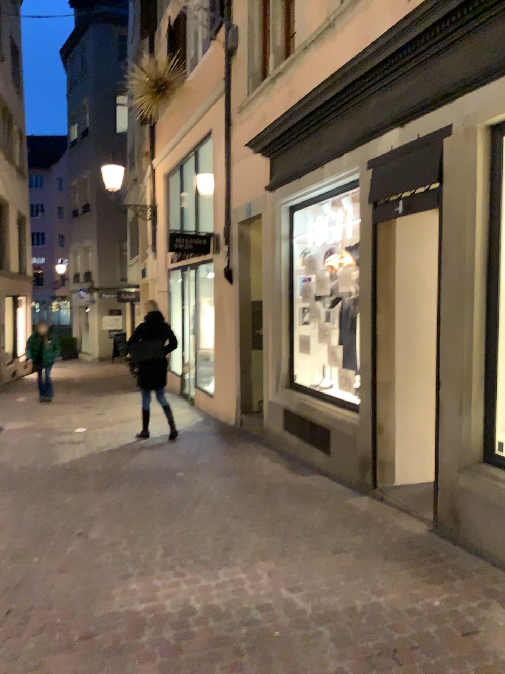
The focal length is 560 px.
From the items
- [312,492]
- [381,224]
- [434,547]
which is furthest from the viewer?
[312,492]

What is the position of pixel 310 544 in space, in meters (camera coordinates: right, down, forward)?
(0.36, 1.31, 3.41)

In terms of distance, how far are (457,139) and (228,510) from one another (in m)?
2.91

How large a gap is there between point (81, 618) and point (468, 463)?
2.29 m

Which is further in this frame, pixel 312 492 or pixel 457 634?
pixel 312 492

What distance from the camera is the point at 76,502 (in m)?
4.36

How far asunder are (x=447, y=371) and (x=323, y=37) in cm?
308

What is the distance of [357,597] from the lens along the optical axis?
108 inches

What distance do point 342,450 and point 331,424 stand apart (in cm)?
27

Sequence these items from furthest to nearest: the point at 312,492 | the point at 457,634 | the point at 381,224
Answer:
the point at 312,492
the point at 381,224
the point at 457,634

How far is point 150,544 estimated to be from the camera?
350cm

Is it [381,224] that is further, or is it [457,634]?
[381,224]

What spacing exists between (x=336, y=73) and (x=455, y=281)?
1925 mm

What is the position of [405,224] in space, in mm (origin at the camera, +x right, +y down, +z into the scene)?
(1200, -826, 4371)

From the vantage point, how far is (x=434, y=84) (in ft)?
11.4

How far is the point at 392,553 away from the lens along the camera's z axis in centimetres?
324

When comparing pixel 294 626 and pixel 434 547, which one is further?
pixel 434 547

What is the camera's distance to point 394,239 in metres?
4.33

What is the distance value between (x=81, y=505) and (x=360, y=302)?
2.64 m

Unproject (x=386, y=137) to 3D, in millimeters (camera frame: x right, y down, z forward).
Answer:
(961, -1368, 3975)

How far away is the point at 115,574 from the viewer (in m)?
3.10

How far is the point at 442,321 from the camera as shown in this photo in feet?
11.3

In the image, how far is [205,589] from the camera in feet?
9.43
